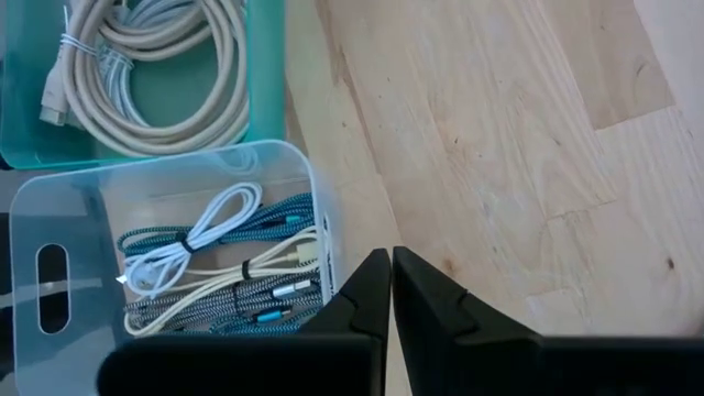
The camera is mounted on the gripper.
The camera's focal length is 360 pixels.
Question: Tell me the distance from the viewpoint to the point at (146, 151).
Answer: 276 millimetres

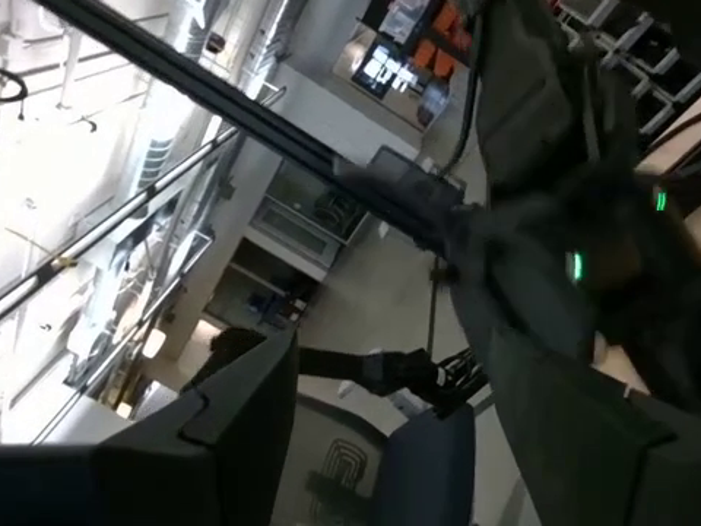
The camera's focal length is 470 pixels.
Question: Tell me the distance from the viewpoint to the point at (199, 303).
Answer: 4994 millimetres

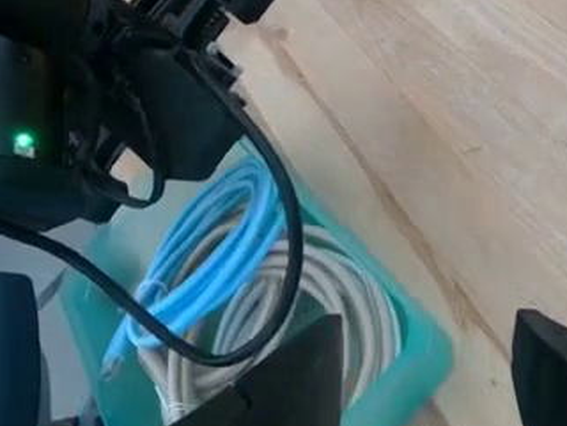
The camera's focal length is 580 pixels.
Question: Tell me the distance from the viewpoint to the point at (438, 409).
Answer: 288 millimetres

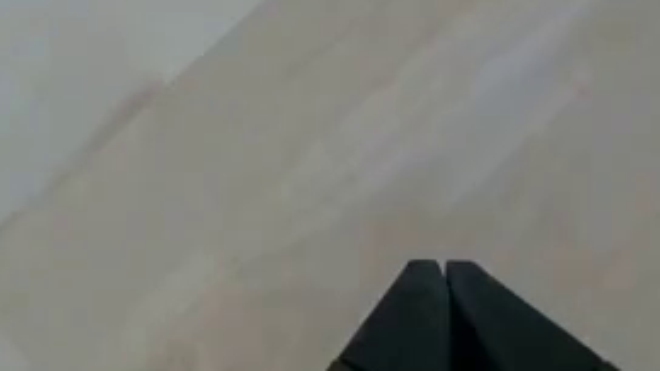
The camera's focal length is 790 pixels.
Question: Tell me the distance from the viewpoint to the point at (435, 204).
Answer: 257 millimetres

